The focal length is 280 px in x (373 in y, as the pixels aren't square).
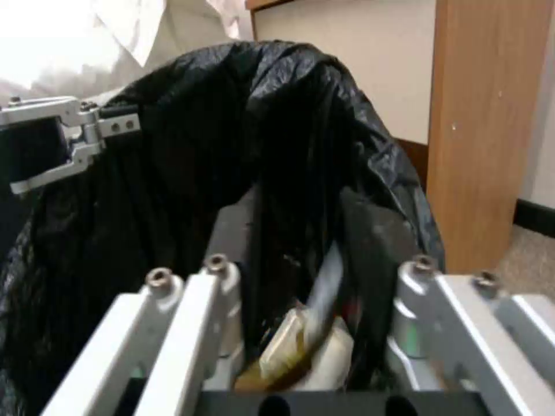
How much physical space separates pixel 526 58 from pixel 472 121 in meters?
0.161

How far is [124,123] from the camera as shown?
0.745ft

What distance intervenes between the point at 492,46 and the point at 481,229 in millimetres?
239

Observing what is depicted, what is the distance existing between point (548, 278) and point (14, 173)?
2.533 ft

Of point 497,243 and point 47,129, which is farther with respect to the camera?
point 497,243

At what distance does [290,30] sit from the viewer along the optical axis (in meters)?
0.474

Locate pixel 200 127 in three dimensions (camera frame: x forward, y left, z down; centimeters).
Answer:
(25.6, 7.0, -5.6)

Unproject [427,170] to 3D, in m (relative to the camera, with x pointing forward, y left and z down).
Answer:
(0.351, -0.188, -0.036)

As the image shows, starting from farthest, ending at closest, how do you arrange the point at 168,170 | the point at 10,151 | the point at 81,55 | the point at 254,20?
the point at 254,20
the point at 81,55
the point at 168,170
the point at 10,151

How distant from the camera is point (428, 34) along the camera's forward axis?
297 millimetres

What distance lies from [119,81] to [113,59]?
2.7 centimetres

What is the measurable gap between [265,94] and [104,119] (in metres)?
0.126

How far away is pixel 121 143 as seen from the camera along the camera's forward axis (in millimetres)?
238

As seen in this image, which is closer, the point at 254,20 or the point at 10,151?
the point at 10,151

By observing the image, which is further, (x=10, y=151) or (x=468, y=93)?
(x=468, y=93)

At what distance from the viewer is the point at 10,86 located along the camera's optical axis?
1.377 feet

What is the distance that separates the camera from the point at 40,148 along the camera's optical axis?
190 millimetres

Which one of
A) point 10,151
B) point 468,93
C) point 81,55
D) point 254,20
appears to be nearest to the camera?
point 10,151

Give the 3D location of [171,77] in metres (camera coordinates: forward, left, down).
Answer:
(0.238, 0.090, -0.084)

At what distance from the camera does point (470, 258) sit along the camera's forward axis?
493 millimetres

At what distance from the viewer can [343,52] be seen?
1.293 ft

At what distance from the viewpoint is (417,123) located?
33.8cm

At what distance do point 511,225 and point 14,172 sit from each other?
0.783 meters
